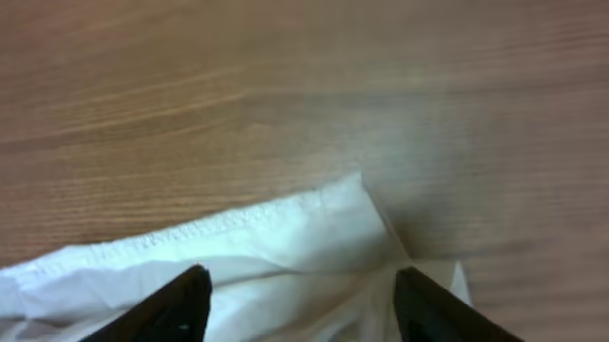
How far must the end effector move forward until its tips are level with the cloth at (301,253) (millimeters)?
73

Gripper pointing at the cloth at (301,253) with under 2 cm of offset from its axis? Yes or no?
No.

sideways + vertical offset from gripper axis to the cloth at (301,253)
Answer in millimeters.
1 to the left; 49 down

